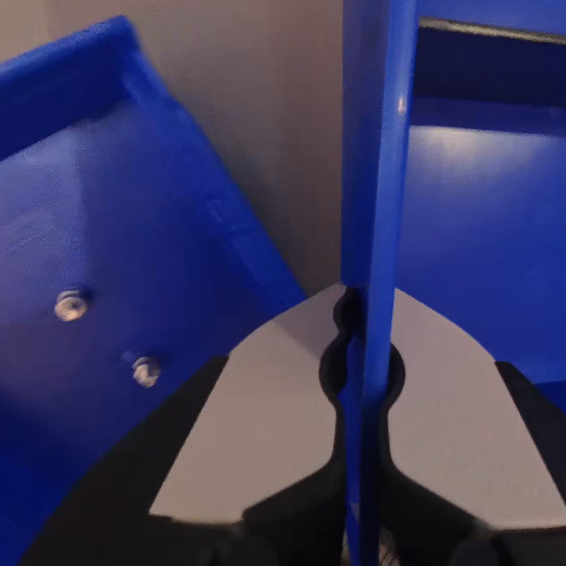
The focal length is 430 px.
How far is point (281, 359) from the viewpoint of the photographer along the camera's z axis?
9.5 cm

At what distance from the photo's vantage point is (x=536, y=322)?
188 mm

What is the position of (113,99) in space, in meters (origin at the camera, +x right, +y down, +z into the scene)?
(-0.089, -0.100, 0.276)

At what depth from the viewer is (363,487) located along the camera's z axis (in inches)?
3.93

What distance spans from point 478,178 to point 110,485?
0.168m

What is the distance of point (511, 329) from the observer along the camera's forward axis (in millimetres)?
188

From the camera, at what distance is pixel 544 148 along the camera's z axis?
17.1 centimetres

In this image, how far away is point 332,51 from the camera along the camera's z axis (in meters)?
0.315

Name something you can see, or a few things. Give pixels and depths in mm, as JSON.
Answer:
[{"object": "blue bin", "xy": [379, 86], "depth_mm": 83}]

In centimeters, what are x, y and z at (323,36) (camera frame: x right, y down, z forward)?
(3.3, -16.7, 31.2)

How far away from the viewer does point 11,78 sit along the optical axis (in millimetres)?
188

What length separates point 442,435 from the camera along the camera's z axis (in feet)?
0.232
